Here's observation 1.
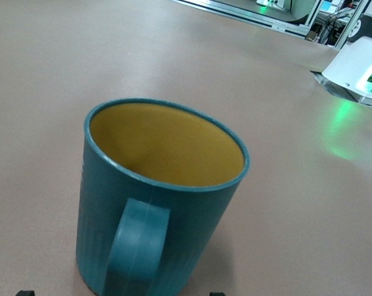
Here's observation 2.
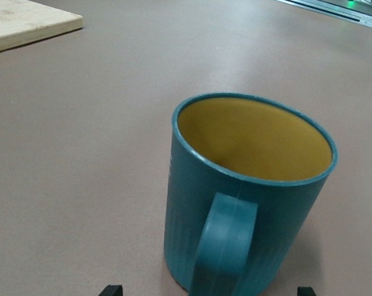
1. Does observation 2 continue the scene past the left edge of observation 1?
yes
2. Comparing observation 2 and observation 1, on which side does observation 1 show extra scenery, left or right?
right
